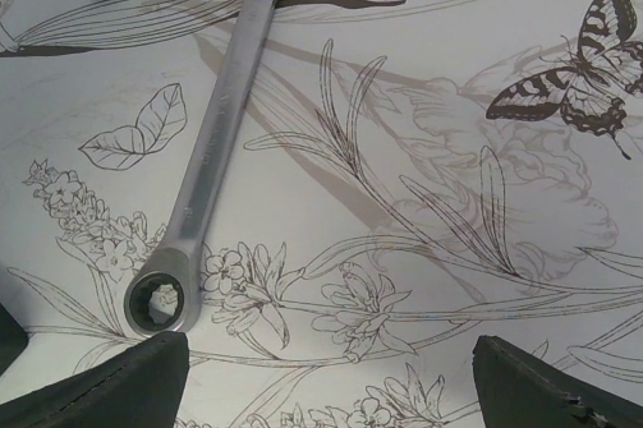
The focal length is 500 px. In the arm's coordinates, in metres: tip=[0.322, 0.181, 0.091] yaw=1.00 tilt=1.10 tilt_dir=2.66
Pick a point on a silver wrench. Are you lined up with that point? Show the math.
Silver wrench: at (170, 270)
Spot straight below the gripper: (356, 363)
Error right in the picture ≈ -0.089 m
Error up in the picture ≈ 0.044 m
Picture right, in the arm's axes = (cos(yaw), sin(yaw)) = (cos(1.00), sin(1.00)) = (0.540, 0.841)
Picture up, in the arm's axes = (-sin(yaw), cos(yaw)) = (-0.841, 0.540)
Move = error right · picture right + error up · picture up = -0.089 · (0.540, 0.841) + 0.044 · (-0.841, 0.540) = (-0.085, -0.051) m
New position = tip + move = (0.322, 0.181) + (-0.085, -0.051) = (0.237, 0.130) m
Distance to move = √((-0.085)² + (-0.051)²) = 0.099 m
Lined up (within 0.02 m)? 0.099 ≥ 0.02, so no
